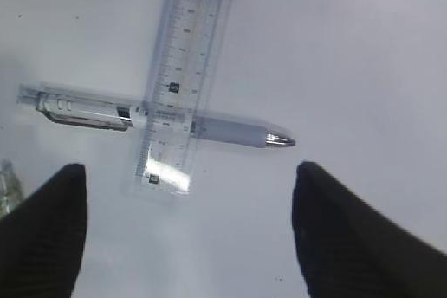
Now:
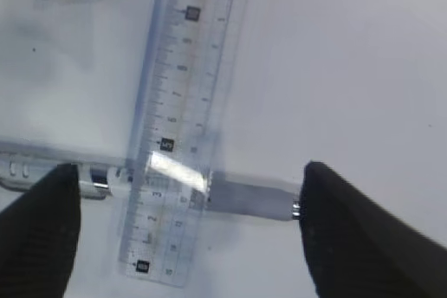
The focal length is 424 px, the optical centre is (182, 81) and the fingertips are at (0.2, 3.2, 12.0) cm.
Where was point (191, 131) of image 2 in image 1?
[192, 77]
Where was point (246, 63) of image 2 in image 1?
[234, 30]
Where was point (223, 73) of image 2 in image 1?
[217, 35]
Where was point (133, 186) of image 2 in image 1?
[149, 119]
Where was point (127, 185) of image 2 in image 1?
[144, 118]
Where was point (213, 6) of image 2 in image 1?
out of view
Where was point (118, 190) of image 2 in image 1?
[137, 122]
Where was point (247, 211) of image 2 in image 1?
[233, 140]
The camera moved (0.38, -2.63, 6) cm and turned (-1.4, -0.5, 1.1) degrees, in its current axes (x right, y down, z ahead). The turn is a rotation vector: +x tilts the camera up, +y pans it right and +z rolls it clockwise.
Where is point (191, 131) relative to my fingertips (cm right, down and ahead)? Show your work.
Match in image 1: (192, 77)
Lens distortion: small
With the camera's turn undone = (192, 77) rotated by (1.4, 0.5, -1.1) degrees = (196, 66)
Parallax in y = 66 − 131 = -65 px
Pixels from centre = 66 − 81 = -15 px
Depth = (focal length × move down − pixels from centre × move ahead) / parallax = (424 × (-2.63) − (-15) × 6) / (-65) = (-1115.12 − (-90)) / (-65) = -1025.12 / (-65) = 15.8 cm
Right of the camera = (x − centre x) × depth / focal length = (191 − 182) × 15.8 / 424 = 0.3 cm
Down from the camera = (y − centre y) × depth / focal length = (131 − 81) × 15.8 / 424 = 1.9 cm
From the fingertips = (right, down, depth) − fingertips = (0.3, 1.9, 15.8) − (0.2, 3.2, 12.0) = (0.1, -1.3, 3.8) cm
Would closing now pinch that exact spot? no
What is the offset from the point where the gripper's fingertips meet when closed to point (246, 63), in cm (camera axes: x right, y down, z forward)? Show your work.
Match in image 1: (234, 30)
Lens distortion: small
With the camera's turn undone = (234, 30) rotated by (1.4, 0.5, -1.1) degrees = (237, 18)
Parallax in y = 18 − 63 = -45 px
Pixels from centre = 18 − 81 = -63 px
Depth = (focal length × move down − pixels from centre × move ahead) / parallax = (424 × (-2.63) − (-63) × 6) / (-45) = (-1115.12 − (-378)) / (-45) = -737.12 / (-45) = 16.4 cm
Right of the camera = (x − centre x) × depth / focal length = (246 − 182) × 16.4 / 424 = 2.5 cm
Down from the camera = (y − centre y) × depth / focal length = (63 − 81) × 16.4 / 424 = -0.7 cm
From the fingertips = (right, down, depth) − fingertips = (2.5, -0.7, 16.4) − (0.2, 3.2, 12.0) = (2.3, -3.9, 4.4) cm
Would closing now pinch that exact spot? no
